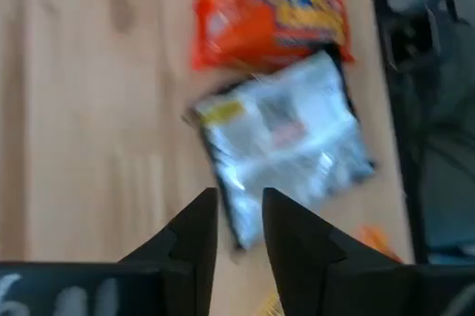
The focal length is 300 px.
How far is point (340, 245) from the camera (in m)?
0.07
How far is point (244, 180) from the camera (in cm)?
20.3
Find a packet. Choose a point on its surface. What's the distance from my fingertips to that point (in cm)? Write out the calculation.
Where the fingertips would meet: pixel (244, 203), depth ~ 11.0 cm
Packet: pixel (280, 132), depth ~ 21.5 cm
Ahead = object depth - fingertip depth = 21.5 - 11.0 = 10.5 cm
Right of the fingertips ~ 3.5 cm
Down from the fingertips ~ -3.2 cm
Straight-line distance = sqrt(ahead**2 + right**2 + down**2) = sqrt(10.5**2 + 3.5**2 + (-3.2)**2) = 11.5 cm
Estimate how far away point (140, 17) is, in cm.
23.4
